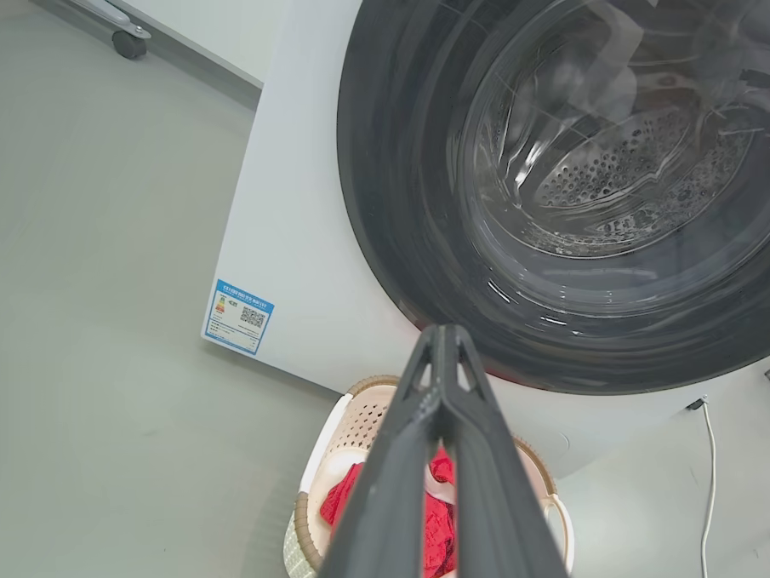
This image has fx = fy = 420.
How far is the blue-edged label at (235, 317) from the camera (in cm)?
51.4
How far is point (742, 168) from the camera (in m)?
0.363
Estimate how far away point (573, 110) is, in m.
0.359
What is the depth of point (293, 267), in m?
0.463
